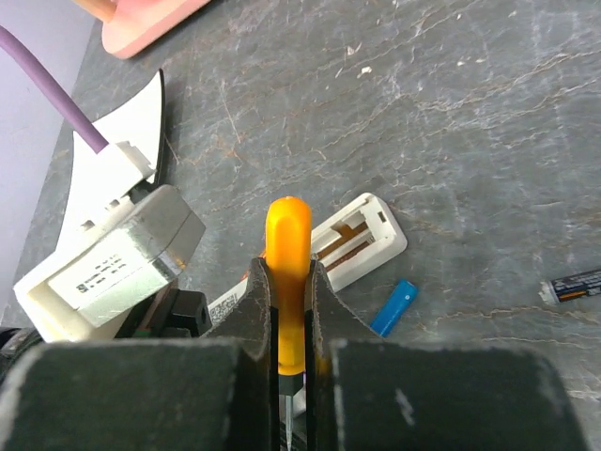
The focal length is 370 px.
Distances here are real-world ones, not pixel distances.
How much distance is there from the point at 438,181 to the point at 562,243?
0.217 feet

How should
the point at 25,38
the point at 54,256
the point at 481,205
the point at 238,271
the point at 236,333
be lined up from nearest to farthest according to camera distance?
the point at 236,333
the point at 54,256
the point at 481,205
the point at 238,271
the point at 25,38

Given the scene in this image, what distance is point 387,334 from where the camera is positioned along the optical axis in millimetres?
197

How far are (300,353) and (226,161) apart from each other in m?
0.22

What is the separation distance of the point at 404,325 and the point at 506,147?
0.349 ft

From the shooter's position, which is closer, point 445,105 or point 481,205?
point 481,205

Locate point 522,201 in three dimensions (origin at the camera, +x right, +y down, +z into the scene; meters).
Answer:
(0.108, -0.012, 0.175)

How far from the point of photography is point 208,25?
0.40 m

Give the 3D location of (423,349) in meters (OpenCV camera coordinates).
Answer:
(0.012, 0.012, 0.035)

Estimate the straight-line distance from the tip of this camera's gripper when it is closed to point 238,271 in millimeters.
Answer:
139

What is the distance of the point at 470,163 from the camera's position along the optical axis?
195mm

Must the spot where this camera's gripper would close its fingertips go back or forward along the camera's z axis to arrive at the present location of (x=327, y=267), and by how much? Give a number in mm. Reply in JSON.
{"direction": "forward", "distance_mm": 71}

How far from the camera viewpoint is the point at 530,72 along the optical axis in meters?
0.19

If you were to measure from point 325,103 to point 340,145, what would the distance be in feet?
0.13

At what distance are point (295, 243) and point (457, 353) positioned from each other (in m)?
0.09

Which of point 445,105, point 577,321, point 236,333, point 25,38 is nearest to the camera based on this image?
point 236,333

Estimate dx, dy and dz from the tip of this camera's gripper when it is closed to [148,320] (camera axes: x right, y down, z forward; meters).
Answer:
(-0.063, 0.023, 0.009)

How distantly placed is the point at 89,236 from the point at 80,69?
2.240 feet

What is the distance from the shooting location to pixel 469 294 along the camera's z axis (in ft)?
0.59

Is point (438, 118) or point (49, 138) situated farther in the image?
point (49, 138)

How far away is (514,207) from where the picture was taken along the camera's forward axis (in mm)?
177

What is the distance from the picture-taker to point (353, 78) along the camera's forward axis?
25.8 centimetres

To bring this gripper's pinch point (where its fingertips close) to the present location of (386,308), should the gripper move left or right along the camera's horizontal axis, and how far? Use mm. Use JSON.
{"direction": "right", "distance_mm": 49}

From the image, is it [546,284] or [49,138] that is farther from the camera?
[49,138]

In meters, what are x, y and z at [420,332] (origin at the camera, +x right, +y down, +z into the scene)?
(0.063, 0.055, 0.190)

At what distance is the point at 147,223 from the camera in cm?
11.4

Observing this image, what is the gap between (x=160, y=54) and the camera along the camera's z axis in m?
0.46
